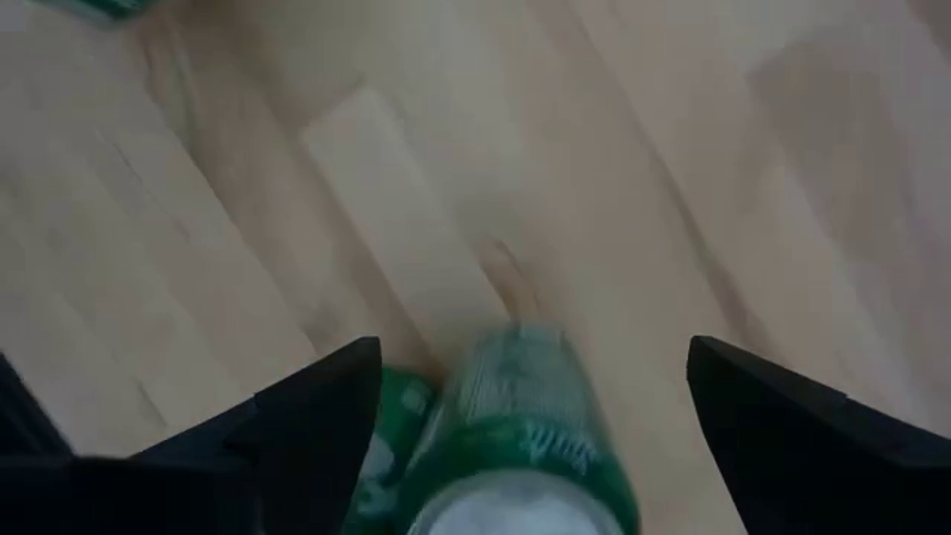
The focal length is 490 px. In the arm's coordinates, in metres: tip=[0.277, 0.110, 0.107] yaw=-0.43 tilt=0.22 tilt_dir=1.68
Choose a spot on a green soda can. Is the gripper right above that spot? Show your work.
Green soda can: at (516, 473)
Where the gripper would land: (532, 267)
Gap right in the picture: about -0.002 m
Gap up in the picture: about -0.026 m
Picture right, in the arm's axes = (cos(yaw), sin(yaw)) = (cos(-0.43), sin(-0.43)) = (0.909, -0.417)
Picture up, in the arm's axes = (-sin(yaw), cos(yaw)) = (0.417, 0.909)
Move = gap right * picture right + gap up * picture up = -0.002 * (0.909, -0.417) + (-0.026) * (0.417, 0.909) = (-0.013, -0.023) m
New position = tip + move = (0.277, 0.110) + (-0.013, -0.023) = (0.264, 0.087) m
Distance to move = sqrt((-0.013)^2 + (-0.023)^2) = 0.026 m
Lined up (within 0.02 m)? 0.026 >= 0.02, so no
